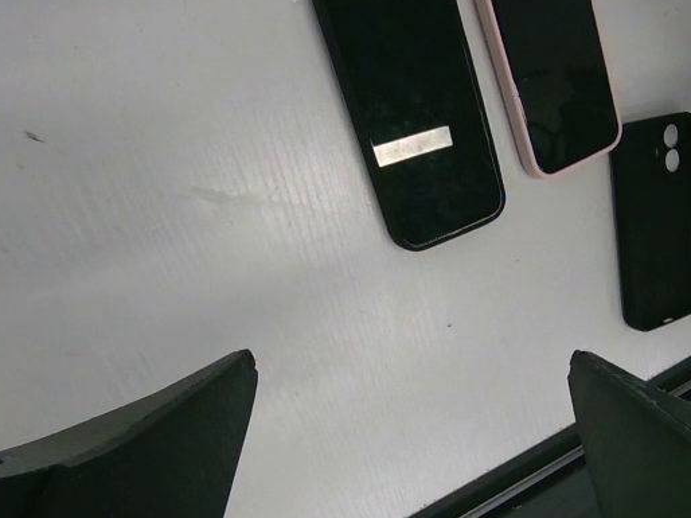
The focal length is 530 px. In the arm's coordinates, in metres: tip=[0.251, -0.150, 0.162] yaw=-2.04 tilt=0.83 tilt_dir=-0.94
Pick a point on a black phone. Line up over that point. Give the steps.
Black phone: pixel (391, 23)
Where the gripper would land: (290, 290)
Offset right in the image: about 0.054 m
Offset up in the image: about 0.137 m
Image right, in the arm's axes = (cos(yaw), sin(yaw)) = (cos(-2.04), sin(-2.04)) = (-0.452, -0.892)
Image up, in the arm's axes = (-sin(yaw), cos(yaw)) = (0.892, -0.452)
Move = offset right * image right + offset up * image up = 0.054 * (-0.452, -0.892) + 0.137 * (0.892, -0.452) = (0.098, -0.110) m
Goal = tip + move = (0.251, -0.150) + (0.098, -0.110) = (0.349, -0.260) m
Distance to move = sqrt(0.098^2 + (-0.110)^2) = 0.147 m
Lined up before moving (within 0.02 m)? 0.147 >= 0.02, so no
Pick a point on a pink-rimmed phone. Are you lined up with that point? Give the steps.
Pink-rimmed phone: pixel (538, 16)
Where the gripper would land: (290, 290)
Offset right in the image: about 0.144 m
Offset up in the image: about 0.153 m
Image right, in the arm's axes = (cos(yaw), sin(yaw)) = (cos(-2.04), sin(-2.04)) = (-0.452, -0.892)
Image up, in the arm's axes = (-sin(yaw), cos(yaw)) = (0.892, -0.452)
Move = offset right * image right + offset up * image up = 0.144 * (-0.452, -0.892) + 0.153 * (0.892, -0.452) = (0.071, -0.198) m
Goal = tip + move = (0.251, -0.150) + (0.071, -0.198) = (0.322, -0.348) m
Distance to move = sqrt(0.071^2 + (-0.198)^2) = 0.210 m
Lined up (within 0.02 m)? 0.210 >= 0.02, so no
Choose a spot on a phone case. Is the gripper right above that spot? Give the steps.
Phone case: pixel (658, 199)
Where the gripper would land: (290, 290)
Offset right in the image: about 0.264 m
Offset up in the image: about 0.050 m
Image right, in the arm's axes = (cos(yaw), sin(yaw)) = (cos(-2.04), sin(-2.04)) = (-0.452, -0.892)
Image up, in the arm's axes = (-sin(yaw), cos(yaw)) = (0.892, -0.452)
Move = offset right * image right + offset up * image up = 0.264 * (-0.452, -0.892) + 0.050 * (0.892, -0.452) = (-0.075, -0.258) m
Goal = tip + move = (0.251, -0.150) + (-0.075, -0.258) = (0.176, -0.408) m
Distance to move = sqrt((-0.075)^2 + (-0.258)^2) = 0.269 m
Lined up (within 0.02 m)? 0.269 >= 0.02, so no
